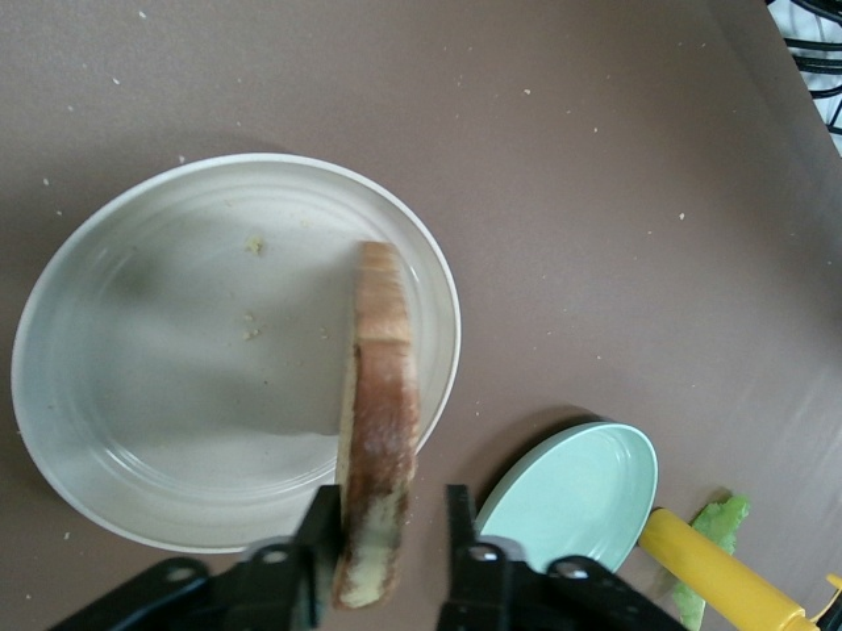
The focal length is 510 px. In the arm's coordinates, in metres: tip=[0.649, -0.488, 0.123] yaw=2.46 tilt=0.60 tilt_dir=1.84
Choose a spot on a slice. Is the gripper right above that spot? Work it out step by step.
Slice: at (378, 433)
Where the gripper would land: (287, 356)
Error right in the image: about -0.007 m (measured in the arm's xy plane; from this camera angle, the point appears right of the landing spot)
Error up in the image: about 0.040 m (measured in the arm's xy plane; from this camera angle, the point appears below the landing spot)
Image right, in the arm's axes = (cos(yaw), sin(yaw)) = (cos(2.46), sin(2.46)) = (-0.777, 0.630)
Image up, in the arm's axes = (-sin(yaw), cos(yaw)) = (-0.630, -0.777)
Move = error right * image right + error up * image up = -0.007 * (-0.777, 0.630) + 0.040 * (-0.630, -0.777) = (-0.020, -0.035) m
New position = tip + move = (0.649, -0.488) + (-0.020, -0.035) = (0.629, -0.523) m
Length of the move = sqrt((-0.020)^2 + (-0.035)^2) = 0.040 m
Lined up (within 0.02 m)? 0.040 >= 0.02, so no
